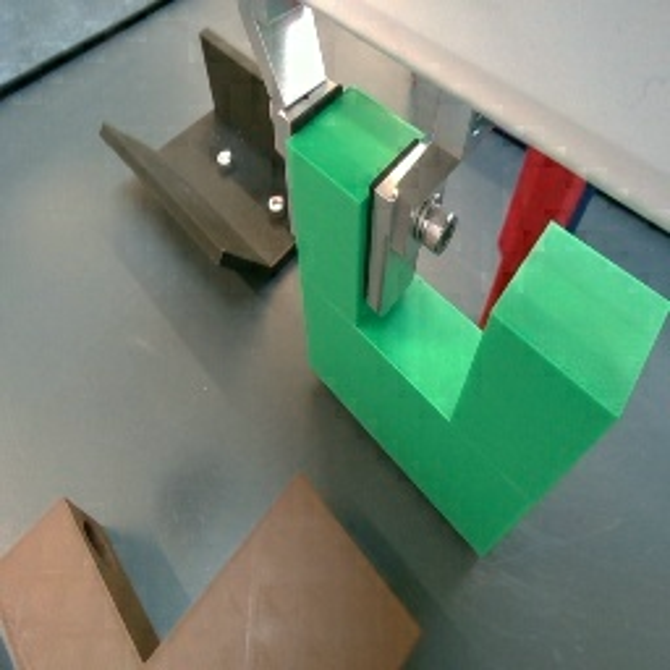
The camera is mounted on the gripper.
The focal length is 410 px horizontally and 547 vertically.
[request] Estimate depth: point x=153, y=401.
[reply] 20.7 centimeters.
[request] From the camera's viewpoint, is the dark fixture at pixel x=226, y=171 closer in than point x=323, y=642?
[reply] No.
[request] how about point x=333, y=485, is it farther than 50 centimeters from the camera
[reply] No.
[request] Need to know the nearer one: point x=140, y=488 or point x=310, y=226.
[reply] Point x=310, y=226.
